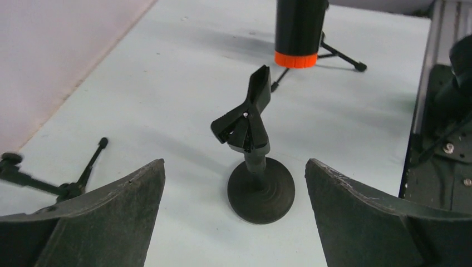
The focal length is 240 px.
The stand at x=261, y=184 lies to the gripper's right.
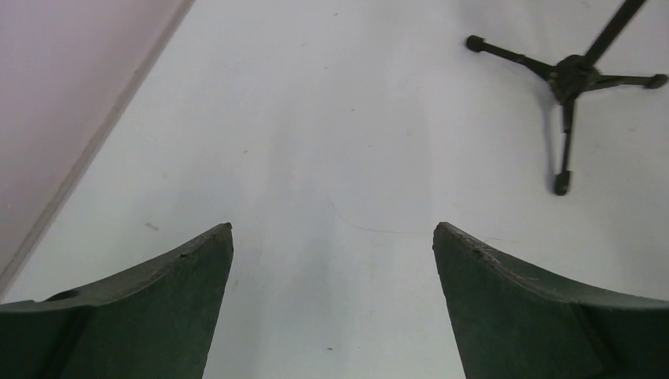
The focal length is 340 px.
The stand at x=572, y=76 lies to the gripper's right.
